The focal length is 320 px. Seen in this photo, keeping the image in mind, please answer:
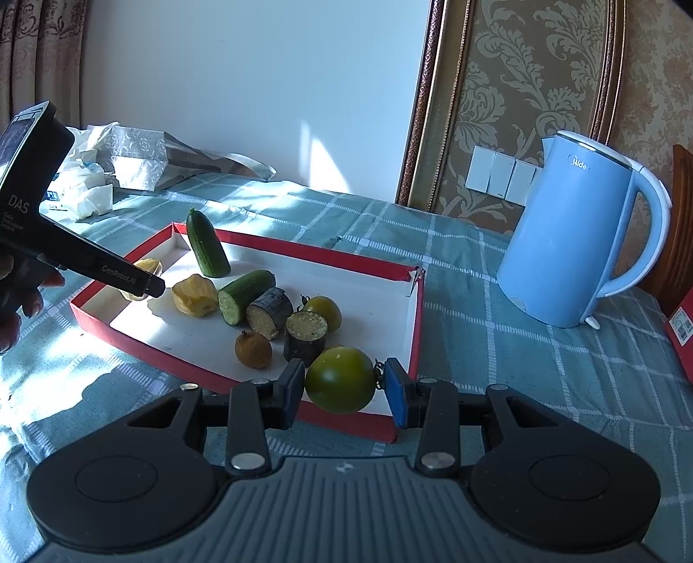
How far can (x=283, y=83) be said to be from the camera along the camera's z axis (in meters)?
0.65

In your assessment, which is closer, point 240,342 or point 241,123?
point 240,342

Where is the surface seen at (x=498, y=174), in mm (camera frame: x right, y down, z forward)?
(305, -224, 558)

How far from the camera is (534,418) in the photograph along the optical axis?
70mm

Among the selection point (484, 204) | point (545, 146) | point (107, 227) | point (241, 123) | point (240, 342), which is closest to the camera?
point (240, 342)

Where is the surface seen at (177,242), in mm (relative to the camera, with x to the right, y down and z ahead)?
(-216, -60, 383)

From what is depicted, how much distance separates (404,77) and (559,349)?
0.57 m

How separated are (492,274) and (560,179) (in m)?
0.17

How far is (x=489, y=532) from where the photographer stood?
0.119 ft

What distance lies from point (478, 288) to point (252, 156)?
66.2 cm

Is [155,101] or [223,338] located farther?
[155,101]

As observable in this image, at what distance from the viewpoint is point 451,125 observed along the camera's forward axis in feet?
1.77

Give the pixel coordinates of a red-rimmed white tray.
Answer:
(412, 303)

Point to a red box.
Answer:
(682, 329)

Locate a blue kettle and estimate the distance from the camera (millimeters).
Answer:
(576, 234), 304 millimeters

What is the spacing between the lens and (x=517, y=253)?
1.243 feet

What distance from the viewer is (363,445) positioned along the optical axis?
8.26 inches

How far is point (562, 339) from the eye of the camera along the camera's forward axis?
33.0 centimetres

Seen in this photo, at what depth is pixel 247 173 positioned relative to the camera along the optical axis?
70.3 cm

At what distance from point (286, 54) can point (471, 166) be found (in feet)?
1.61

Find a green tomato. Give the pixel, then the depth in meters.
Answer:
(340, 379), 0.130 meters
